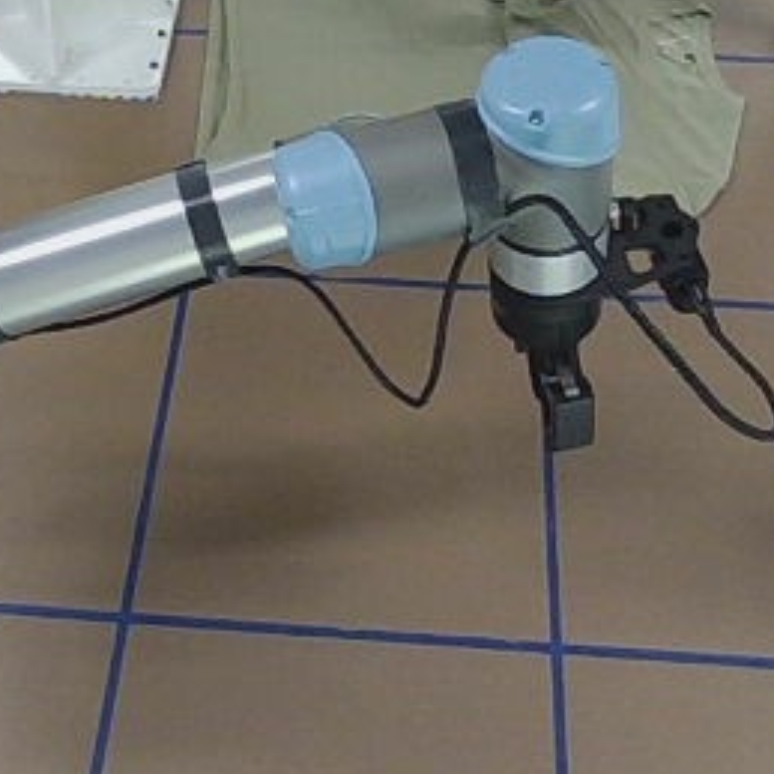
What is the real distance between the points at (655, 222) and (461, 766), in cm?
51.5
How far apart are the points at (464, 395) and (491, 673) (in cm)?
28.9
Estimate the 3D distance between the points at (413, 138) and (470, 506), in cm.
57.2
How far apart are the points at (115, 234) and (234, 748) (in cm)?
49.3
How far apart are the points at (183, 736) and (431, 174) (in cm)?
60.8
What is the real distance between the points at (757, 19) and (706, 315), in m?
0.979
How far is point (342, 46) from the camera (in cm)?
147.3
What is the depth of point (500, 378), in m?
1.177
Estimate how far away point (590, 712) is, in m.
0.977
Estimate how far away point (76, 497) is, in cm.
109.4
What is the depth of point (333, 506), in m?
1.087
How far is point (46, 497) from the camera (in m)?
1.094
